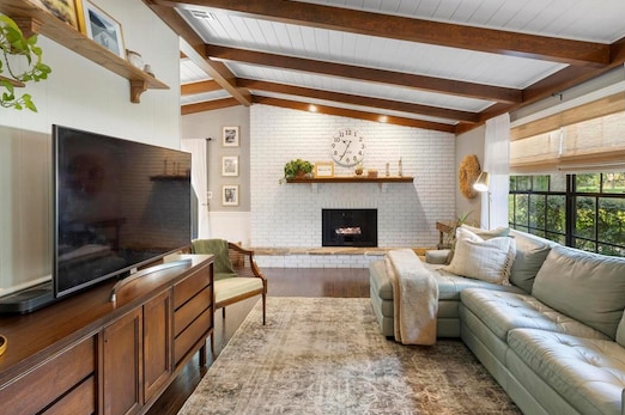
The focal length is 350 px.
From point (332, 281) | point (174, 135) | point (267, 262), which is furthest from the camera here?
point (267, 262)

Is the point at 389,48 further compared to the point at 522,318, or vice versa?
the point at 389,48

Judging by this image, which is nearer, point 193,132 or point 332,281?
point 332,281

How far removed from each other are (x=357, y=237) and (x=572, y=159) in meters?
3.57

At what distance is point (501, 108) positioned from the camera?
4.32 m

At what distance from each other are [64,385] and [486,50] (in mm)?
3169

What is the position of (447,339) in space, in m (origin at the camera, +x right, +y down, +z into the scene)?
(1.17, 1.14, 3.04)

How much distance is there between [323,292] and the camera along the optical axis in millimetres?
4512

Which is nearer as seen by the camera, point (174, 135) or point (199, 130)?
point (174, 135)

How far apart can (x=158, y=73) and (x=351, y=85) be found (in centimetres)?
261

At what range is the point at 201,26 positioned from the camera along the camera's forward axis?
11.4ft

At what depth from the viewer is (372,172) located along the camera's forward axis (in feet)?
19.4

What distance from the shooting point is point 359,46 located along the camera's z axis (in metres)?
3.32

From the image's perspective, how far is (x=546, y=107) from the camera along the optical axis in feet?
11.7

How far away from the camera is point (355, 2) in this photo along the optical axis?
101 inches

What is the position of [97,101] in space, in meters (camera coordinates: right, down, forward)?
(-1.31, -0.65, 2.19)

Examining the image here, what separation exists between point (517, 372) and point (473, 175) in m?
3.62

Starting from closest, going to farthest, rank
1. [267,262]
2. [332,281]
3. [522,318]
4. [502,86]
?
[522,318] → [502,86] → [332,281] → [267,262]

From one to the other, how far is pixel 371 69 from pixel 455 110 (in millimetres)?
1909

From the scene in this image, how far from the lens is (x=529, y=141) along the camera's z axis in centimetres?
391

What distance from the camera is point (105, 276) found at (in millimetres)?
1794

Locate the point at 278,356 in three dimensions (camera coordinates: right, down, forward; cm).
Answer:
(-26, 116, 277)

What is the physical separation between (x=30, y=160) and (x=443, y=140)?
569cm
